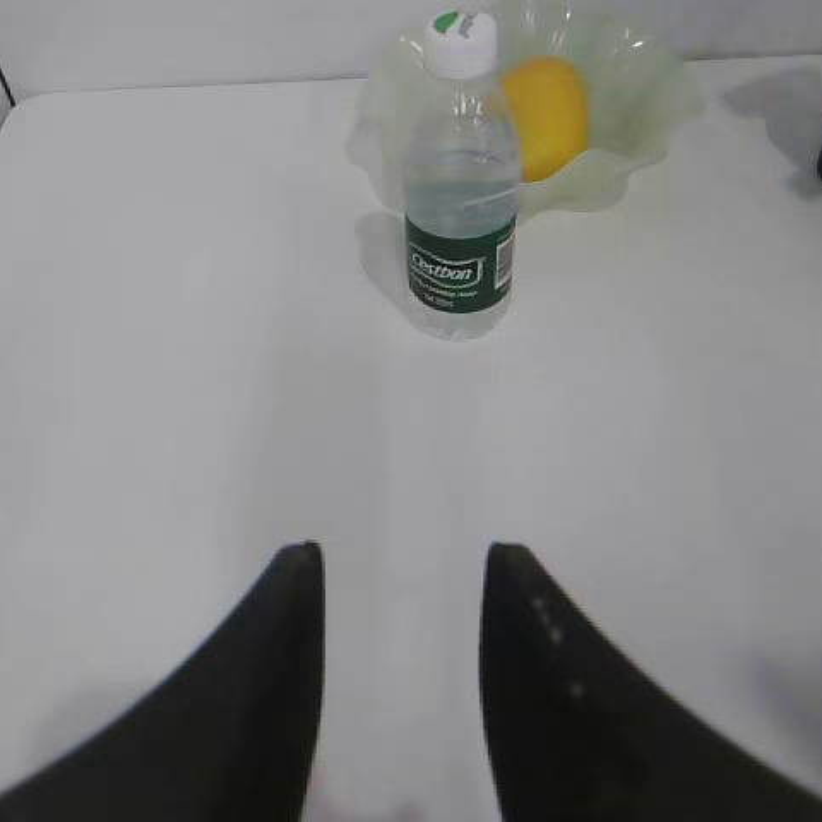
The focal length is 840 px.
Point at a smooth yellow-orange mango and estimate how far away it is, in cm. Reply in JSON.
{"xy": [543, 89], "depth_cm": 53.3}
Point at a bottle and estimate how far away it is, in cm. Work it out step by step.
Location: (463, 158)
Opposite edges: (405, 175), (519, 175)
Apparent size = 519 - 405 = 114 px
Actual size ≈ 5.5 cm
Depth = focal length * actual size / apparent size = 840 * 5.5 / 114 = 40.5 cm
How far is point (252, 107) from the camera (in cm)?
64.5
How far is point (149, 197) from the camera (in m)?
0.576
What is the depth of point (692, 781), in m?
0.065
